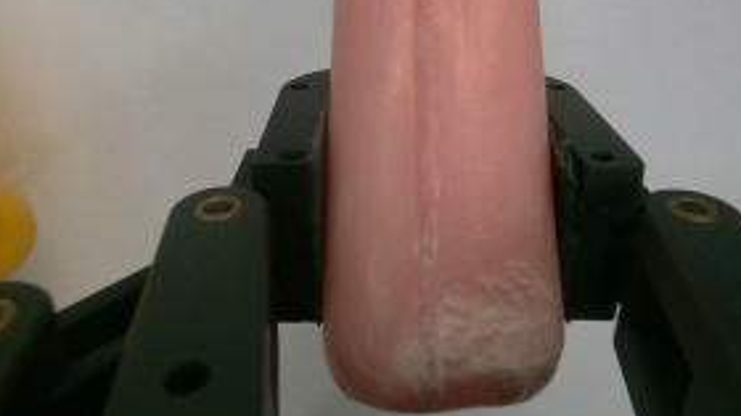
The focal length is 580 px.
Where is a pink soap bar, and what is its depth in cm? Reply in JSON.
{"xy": [443, 287], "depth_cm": 7.5}
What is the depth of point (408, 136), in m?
0.08
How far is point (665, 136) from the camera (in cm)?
20.2
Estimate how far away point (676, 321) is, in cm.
6.3
